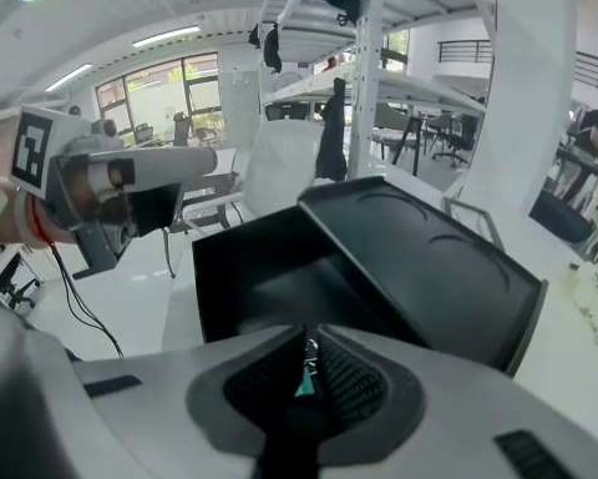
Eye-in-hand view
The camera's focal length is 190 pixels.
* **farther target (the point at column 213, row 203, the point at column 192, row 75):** The point at column 192, row 75
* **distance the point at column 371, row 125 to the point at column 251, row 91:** 455 centimeters
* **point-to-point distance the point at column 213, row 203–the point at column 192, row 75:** 442 centimeters
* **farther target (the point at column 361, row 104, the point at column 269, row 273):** The point at column 361, row 104
